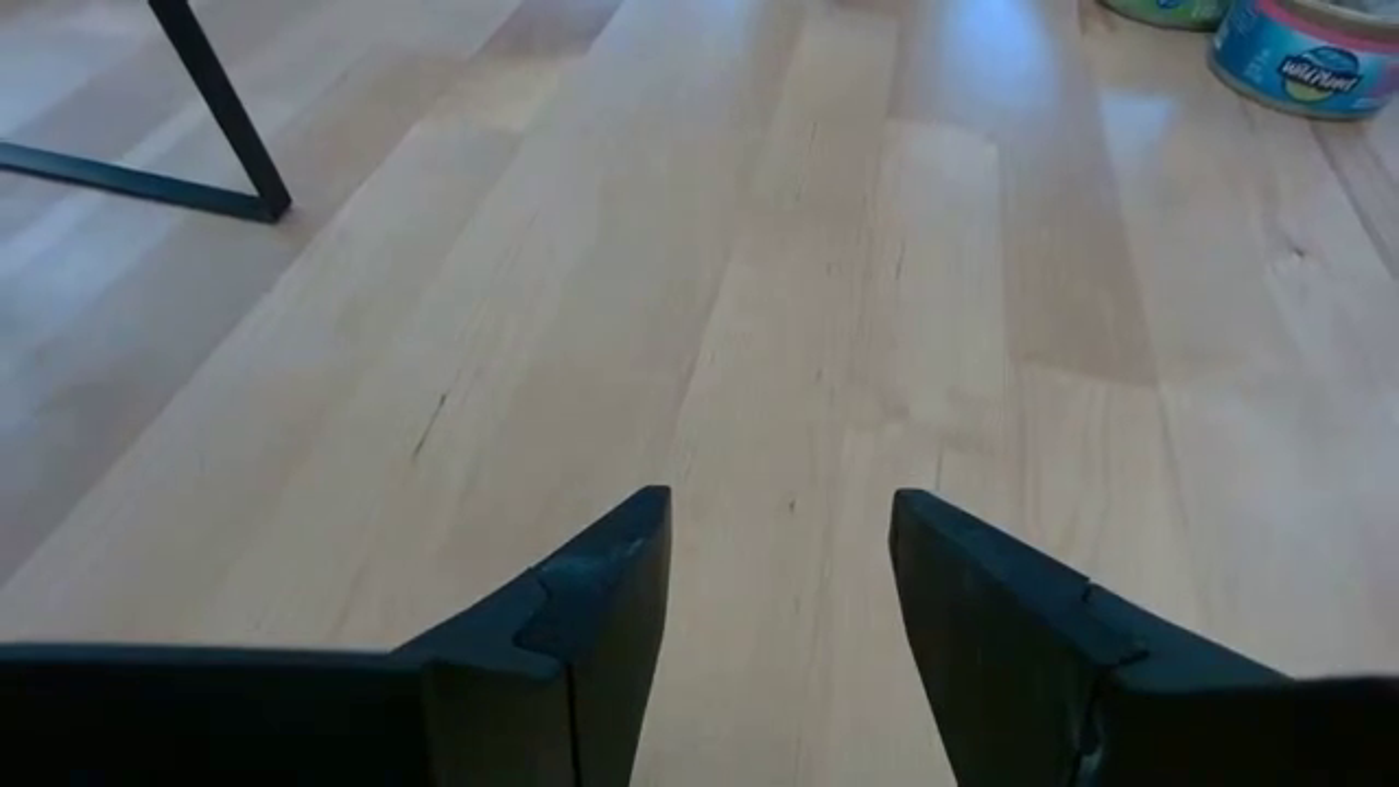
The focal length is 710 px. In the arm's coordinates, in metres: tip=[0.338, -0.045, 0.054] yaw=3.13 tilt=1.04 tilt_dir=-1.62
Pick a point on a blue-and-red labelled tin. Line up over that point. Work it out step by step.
Blue-and-red labelled tin: at (1303, 55)
Spot straight below the gripper: (734, 665)
Offset right in the image ≈ 0.245 m
Offset up in the image ≈ 0.247 m
Image right, in the arm's axes = (cos(yaw), sin(yaw)) = (cos(3.13), sin(3.13)) = (-1.000, 0.012)
Image up, in the arm's axes = (-sin(yaw), cos(yaw)) = (-0.012, -1.000)
Move = offset right × image right + offset up × image up = 0.245 × (-1.000, 0.012) + 0.247 × (-0.012, -1.000) = (-0.248, -0.244) m
New position = tip + move = (0.338, -0.045) + (-0.248, -0.244) = (0.090, -0.289) m
Length of the move = √((-0.248)² + (-0.244)²) = 0.348 m
Lined up already (within 0.02 m)? 0.348 ≥ 0.02, so no
